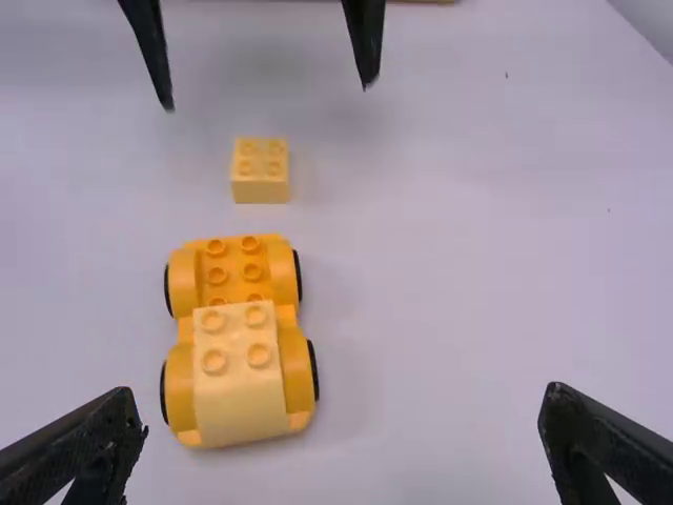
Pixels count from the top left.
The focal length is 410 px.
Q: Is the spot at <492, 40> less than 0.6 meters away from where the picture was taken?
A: yes
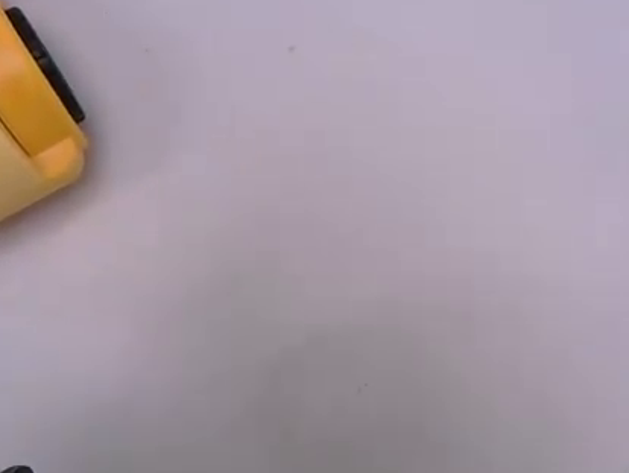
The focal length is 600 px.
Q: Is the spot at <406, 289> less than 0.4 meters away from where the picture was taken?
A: yes
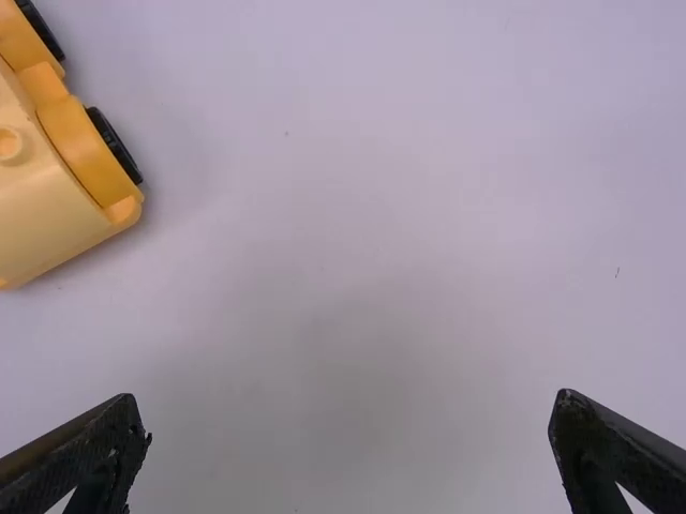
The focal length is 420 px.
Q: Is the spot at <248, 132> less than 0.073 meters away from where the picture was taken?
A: no
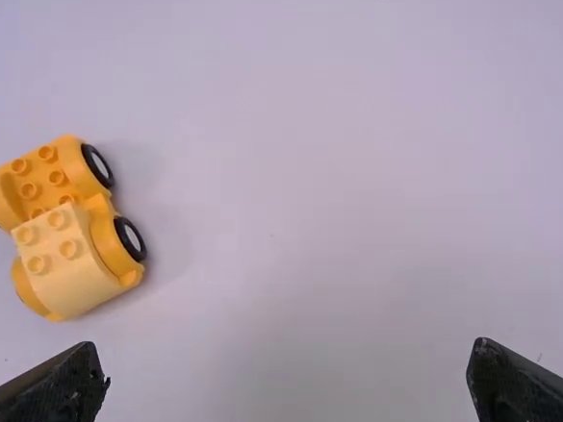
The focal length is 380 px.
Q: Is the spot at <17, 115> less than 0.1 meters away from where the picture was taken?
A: no
